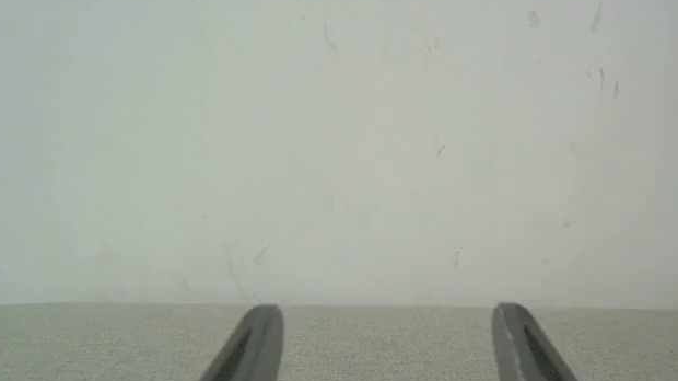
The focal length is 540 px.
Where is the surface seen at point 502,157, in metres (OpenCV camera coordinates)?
(0.178, -0.036, 0.573)

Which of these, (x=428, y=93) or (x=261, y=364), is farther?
(x=428, y=93)

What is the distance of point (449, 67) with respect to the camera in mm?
546

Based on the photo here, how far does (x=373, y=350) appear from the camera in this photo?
0.40 metres

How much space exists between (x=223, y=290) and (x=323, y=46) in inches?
12.08

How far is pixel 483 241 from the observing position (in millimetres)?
608

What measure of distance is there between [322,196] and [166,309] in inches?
7.89

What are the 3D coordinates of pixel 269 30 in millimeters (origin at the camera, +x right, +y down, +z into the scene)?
(-65, -154, 548)

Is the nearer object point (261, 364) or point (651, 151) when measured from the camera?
point (261, 364)

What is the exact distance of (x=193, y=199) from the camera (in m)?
0.62

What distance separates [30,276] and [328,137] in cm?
39.1

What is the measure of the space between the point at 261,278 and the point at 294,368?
0.897ft

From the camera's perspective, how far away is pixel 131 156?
0.60 m

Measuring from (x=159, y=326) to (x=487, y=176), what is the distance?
36.0cm

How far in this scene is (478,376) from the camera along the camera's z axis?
35.9 cm

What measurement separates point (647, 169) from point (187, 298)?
557mm

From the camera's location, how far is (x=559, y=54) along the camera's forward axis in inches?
20.99

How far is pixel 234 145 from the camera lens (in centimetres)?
59.2

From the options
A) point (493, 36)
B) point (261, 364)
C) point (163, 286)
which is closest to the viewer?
point (261, 364)

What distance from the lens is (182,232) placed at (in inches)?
24.90

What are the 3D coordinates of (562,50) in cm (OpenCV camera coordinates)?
(22.6, -14.2, 53.2)

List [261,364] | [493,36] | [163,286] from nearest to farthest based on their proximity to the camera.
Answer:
1. [261,364]
2. [493,36]
3. [163,286]

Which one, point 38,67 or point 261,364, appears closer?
point 261,364
